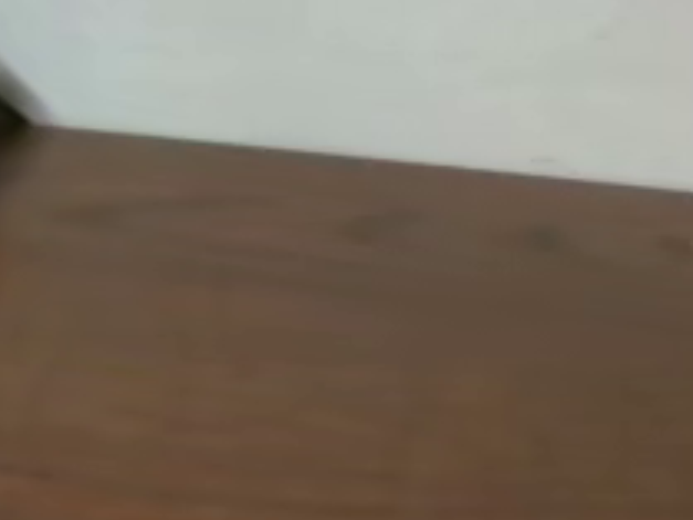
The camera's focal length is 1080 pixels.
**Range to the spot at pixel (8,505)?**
From the lens, the spot at pixel (8,505) is about 0.342 metres away.

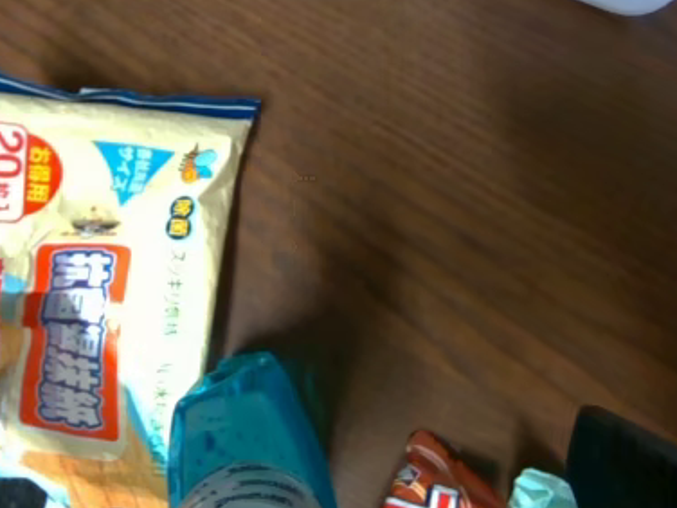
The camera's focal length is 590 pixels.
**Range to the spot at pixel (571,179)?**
From the lens, the spot at pixel (571,179) is about 0.294 metres away.

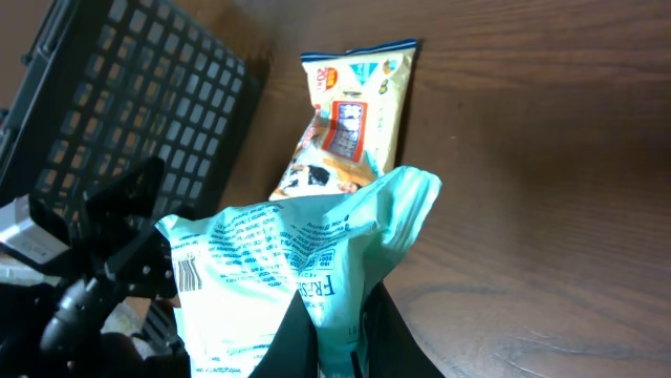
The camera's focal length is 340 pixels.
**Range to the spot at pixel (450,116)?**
From the lens, the spot at pixel (450,116) is about 0.342 metres away.

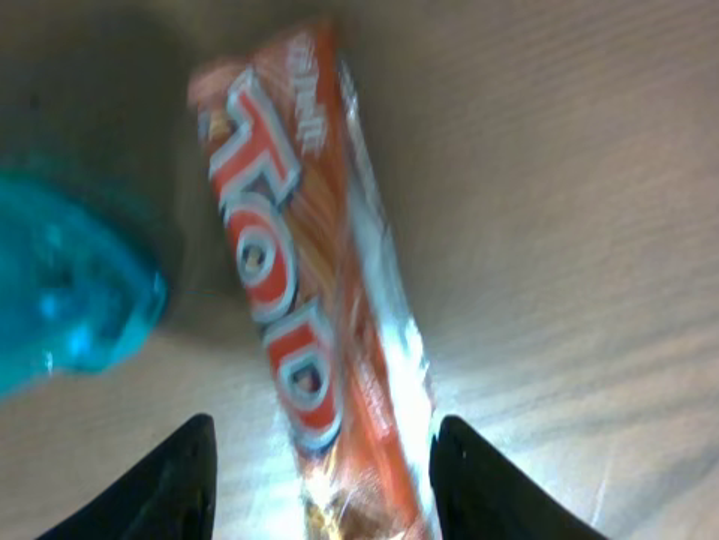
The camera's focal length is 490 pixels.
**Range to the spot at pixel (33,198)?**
From the lens, the spot at pixel (33,198) is about 0.124 metres away.

